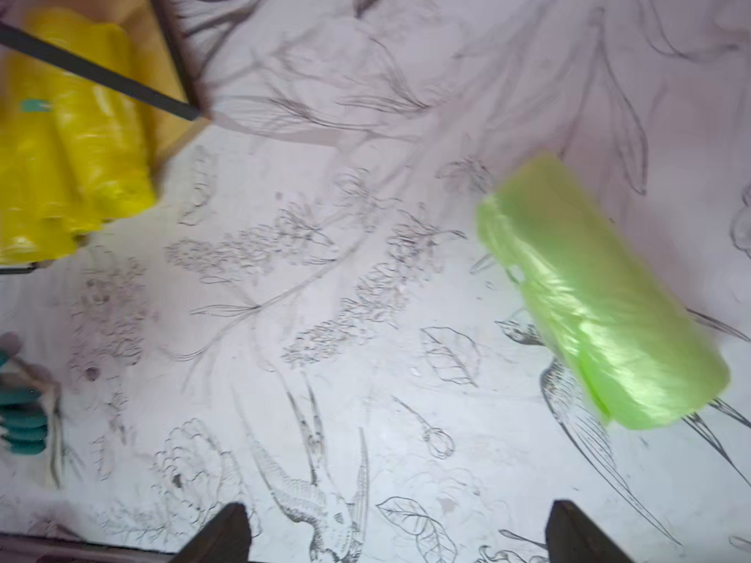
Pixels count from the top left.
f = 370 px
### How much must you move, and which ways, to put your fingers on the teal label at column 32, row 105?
I'd say 31.2 centimetres to the left, 9.5 centimetres up and 29.0 centimetres forward.

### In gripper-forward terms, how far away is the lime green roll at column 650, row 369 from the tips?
I'd say 8.1 centimetres.

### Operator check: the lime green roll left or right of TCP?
Easy: right.

